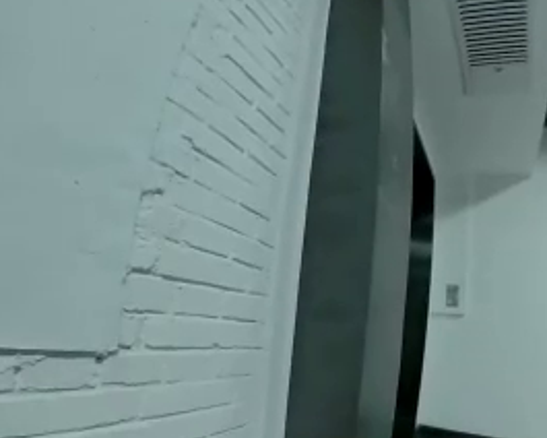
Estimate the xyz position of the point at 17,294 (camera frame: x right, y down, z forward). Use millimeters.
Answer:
(-327, 76, 333)

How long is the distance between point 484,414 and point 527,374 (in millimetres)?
519

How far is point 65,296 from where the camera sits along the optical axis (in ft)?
1.250

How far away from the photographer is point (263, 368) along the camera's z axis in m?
0.689

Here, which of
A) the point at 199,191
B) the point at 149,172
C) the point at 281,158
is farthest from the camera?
the point at 281,158

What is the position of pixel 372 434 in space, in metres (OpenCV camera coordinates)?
(0.262, 0.559, 0.662)

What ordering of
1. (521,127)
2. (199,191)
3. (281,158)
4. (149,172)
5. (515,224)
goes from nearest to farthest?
(149,172) < (199,191) < (281,158) < (521,127) < (515,224)

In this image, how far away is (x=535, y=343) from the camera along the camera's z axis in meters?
1.982

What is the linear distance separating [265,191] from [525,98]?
2.065m

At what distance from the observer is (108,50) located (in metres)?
0.474

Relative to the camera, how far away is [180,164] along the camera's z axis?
581 millimetres

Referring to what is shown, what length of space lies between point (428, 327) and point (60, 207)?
9.556 ft

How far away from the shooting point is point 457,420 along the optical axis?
82.15 inches

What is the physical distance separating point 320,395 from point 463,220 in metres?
2.686

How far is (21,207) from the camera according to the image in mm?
356

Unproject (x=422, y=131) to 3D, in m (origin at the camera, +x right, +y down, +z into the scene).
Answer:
(1.140, -0.732, 2.354)

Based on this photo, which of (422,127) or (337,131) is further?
(422,127)

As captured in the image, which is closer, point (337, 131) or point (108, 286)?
point (108, 286)

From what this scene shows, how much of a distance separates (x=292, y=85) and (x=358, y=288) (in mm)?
603

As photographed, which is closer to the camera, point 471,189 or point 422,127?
point 422,127

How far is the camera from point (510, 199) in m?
2.519

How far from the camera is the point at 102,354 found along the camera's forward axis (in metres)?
0.408

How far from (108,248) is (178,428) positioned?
1.144ft
